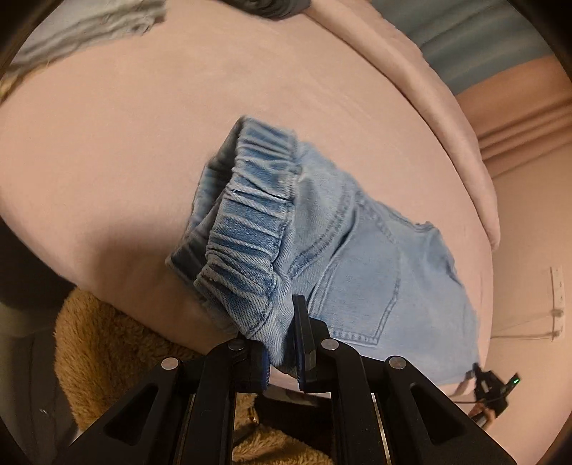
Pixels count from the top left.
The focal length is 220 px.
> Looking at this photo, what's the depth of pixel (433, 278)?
It's roughly 264 millimeters from the lens.
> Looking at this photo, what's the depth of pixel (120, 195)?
It's roughly 112 millimeters from the lens.
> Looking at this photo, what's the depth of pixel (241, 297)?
It's roughly 92 millimeters from the lens.
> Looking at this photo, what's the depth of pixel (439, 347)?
It's roughly 249 millimeters from the lens.
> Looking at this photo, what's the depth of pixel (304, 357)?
It's roughly 74 millimeters from the lens.
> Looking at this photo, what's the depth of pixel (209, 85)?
It's roughly 161 millimeters from the lens.
